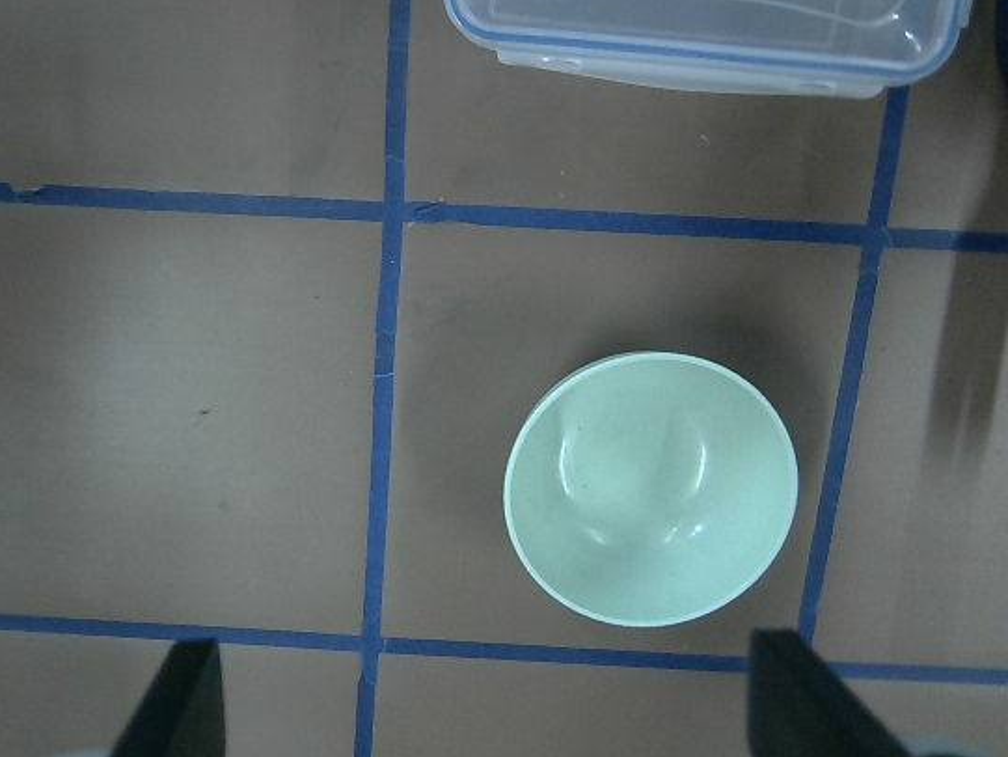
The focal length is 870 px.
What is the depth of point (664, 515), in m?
0.45
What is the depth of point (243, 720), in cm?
49.4
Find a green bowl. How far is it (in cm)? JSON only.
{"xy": [649, 489], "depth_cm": 44.9}
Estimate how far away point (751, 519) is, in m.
0.42
